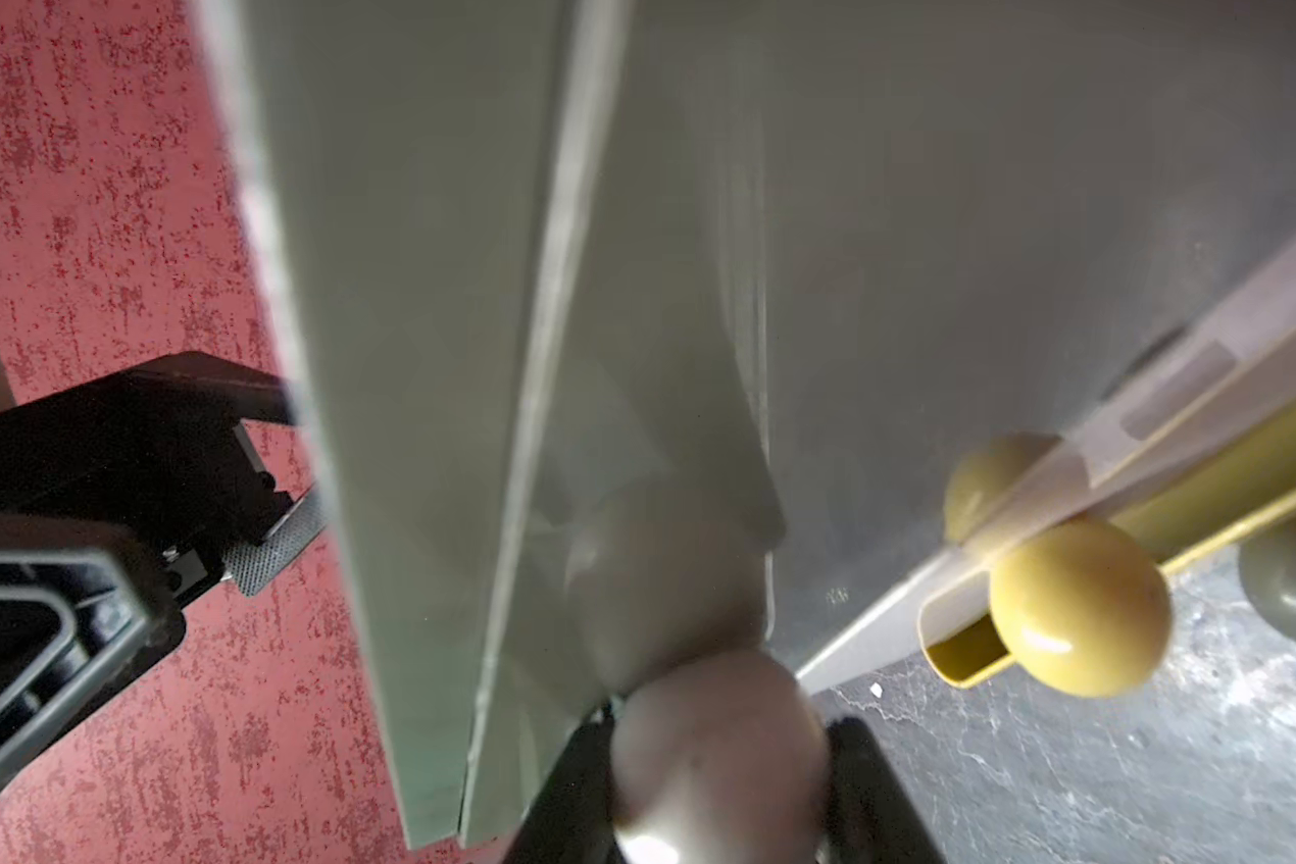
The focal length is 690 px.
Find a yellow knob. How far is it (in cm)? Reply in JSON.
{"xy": [1078, 590], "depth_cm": 11.4}
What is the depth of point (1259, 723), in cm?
19.4
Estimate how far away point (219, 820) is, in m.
0.642
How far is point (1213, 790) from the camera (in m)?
0.208
